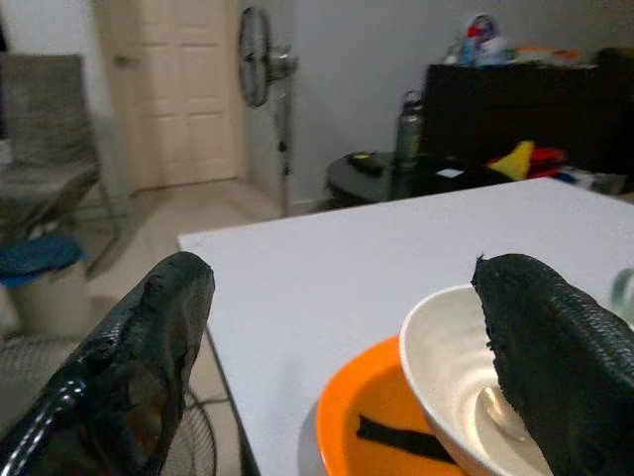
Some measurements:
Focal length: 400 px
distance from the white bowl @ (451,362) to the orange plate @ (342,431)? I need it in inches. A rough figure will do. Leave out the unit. 3
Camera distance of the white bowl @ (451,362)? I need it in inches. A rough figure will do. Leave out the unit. 10
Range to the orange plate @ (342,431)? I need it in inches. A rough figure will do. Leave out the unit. 9
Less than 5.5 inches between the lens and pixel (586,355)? Yes
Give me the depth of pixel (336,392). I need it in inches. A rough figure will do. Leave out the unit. 10
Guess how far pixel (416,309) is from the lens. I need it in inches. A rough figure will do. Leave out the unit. 9
